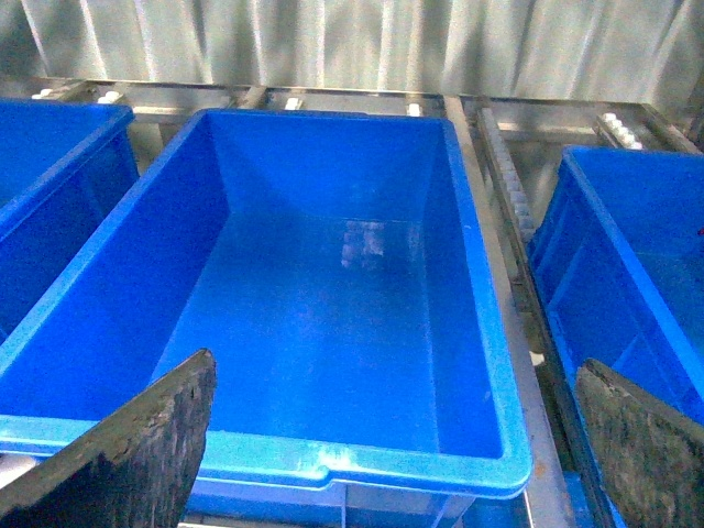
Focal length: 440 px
[INFO] distance camera to pixel 42,197: 45.4 cm
[INFO] measured depth of pixel 202,136: 61.1 cm
[INFO] pixel 314,215 range from camera: 72.0 cm
[INFO] camera-to-pixel 353,259 distance: 64.5 cm
[INFO] sensor-to-pixel 572,238 distance: 51.0 cm
[INFO] pixel 602,237 camera range: 44.0 cm
[INFO] camera depth of pixel 169,391: 8.2 cm
[INFO] pixel 353,259 ↔ pixel 42,197 distance: 38.2 cm
